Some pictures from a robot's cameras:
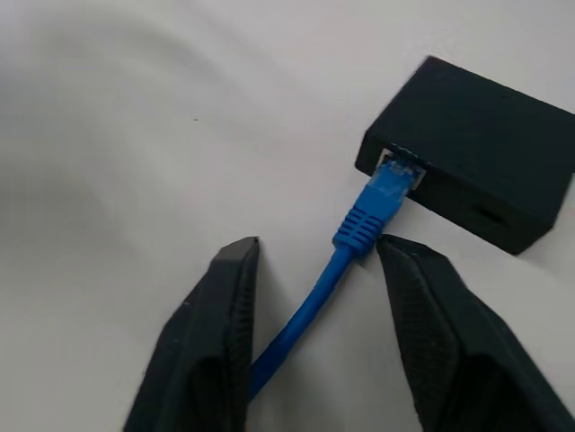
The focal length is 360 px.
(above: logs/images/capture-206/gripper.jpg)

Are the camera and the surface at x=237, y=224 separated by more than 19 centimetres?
no
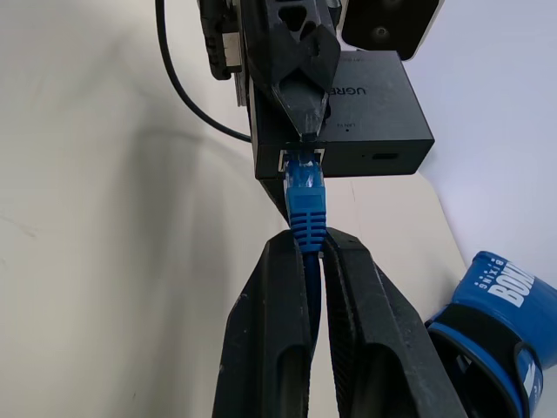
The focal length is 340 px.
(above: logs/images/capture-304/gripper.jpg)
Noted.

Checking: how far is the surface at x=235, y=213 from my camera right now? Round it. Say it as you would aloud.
twenty-eight centimetres
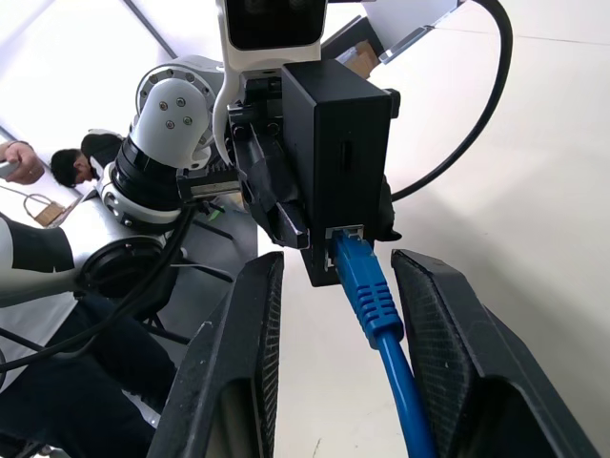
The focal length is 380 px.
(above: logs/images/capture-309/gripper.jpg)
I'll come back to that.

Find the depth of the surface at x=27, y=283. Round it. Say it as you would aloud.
twenty-six centimetres
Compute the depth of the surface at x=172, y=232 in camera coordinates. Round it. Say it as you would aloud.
twenty-nine centimetres
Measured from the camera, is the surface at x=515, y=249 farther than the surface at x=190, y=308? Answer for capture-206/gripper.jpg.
yes
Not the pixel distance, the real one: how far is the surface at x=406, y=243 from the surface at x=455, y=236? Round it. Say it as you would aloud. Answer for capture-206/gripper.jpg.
three centimetres
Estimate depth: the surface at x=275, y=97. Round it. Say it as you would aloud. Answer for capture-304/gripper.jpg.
nine centimetres
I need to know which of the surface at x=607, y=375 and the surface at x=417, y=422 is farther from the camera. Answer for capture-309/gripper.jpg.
the surface at x=607, y=375
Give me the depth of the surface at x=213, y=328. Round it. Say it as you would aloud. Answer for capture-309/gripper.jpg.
seven centimetres
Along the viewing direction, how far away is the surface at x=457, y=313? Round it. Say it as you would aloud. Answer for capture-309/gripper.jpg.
seven centimetres
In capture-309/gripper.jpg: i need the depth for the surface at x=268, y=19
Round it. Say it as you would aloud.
fifteen centimetres
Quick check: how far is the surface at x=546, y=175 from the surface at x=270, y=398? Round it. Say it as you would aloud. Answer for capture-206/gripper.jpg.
ten centimetres
